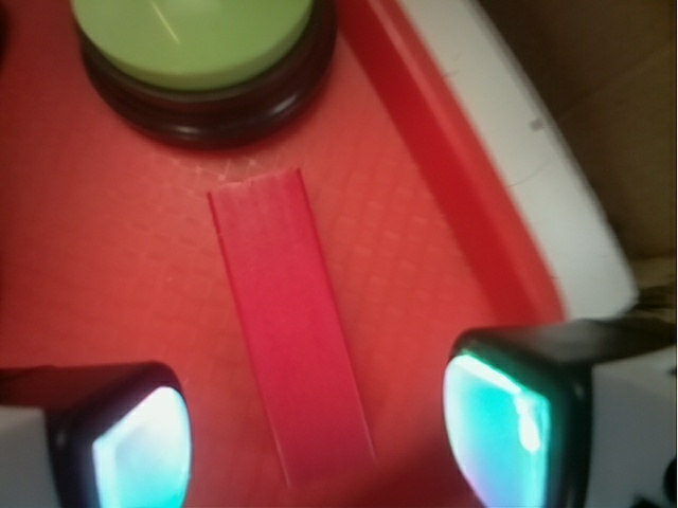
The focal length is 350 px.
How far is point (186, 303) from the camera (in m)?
0.116
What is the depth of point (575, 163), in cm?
13.7
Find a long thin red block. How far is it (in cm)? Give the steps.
Pixel: (291, 318)
Opposite edges: (253, 178), (330, 476)
Span in the image = sqrt((330 - 253)^2 + (476 - 178)^2) = 308 px
True span ≈ 9.2 cm
Distance = focal length * true span / span in the image = 350 * 9.2 / 308 = 10.5 cm
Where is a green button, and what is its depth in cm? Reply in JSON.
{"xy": [197, 42], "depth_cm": 9.3}
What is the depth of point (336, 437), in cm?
10.2
